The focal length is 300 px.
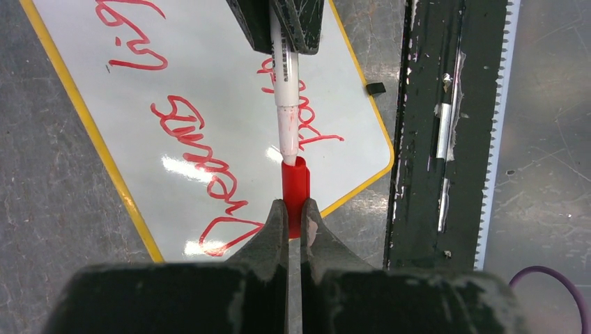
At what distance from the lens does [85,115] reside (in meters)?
0.194

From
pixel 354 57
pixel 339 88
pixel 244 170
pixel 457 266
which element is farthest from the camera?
pixel 457 266

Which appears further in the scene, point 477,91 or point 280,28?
point 477,91

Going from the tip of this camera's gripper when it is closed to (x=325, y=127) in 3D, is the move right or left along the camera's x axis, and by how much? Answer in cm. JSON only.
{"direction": "right", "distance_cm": 2.8}

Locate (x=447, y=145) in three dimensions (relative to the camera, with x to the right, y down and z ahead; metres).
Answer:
(0.189, -0.029, 0.384)

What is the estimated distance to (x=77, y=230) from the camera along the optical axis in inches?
16.35

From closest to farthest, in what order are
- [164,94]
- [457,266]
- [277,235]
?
[277,235] < [164,94] < [457,266]

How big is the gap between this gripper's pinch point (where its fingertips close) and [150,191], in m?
0.117

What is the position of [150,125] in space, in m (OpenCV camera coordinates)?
(-0.107, -0.030, 0.215)

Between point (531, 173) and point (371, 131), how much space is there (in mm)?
225

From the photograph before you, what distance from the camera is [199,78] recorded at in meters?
0.241

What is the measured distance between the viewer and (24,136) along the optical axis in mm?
401

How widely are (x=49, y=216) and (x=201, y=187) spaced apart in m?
0.334

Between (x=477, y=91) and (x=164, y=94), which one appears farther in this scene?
(x=477, y=91)

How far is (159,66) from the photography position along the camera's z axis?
0.225 metres

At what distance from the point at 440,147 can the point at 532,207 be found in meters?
0.148

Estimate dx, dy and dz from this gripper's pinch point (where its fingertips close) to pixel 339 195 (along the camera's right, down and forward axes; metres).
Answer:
(0.042, 0.009, 0.154)

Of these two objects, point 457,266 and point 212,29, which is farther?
point 457,266

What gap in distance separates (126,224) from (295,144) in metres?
0.380

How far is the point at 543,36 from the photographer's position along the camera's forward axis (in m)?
0.365

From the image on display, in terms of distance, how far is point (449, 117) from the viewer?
0.381 metres

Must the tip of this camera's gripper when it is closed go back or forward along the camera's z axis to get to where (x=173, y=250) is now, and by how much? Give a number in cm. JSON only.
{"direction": "forward", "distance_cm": 6.0}

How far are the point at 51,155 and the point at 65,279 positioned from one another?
0.177 m

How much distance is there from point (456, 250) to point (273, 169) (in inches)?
11.37

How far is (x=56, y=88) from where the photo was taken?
1.286ft

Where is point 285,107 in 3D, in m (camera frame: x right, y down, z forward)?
(-0.006, -0.024, 0.118)

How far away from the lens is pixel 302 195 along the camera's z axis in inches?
5.39
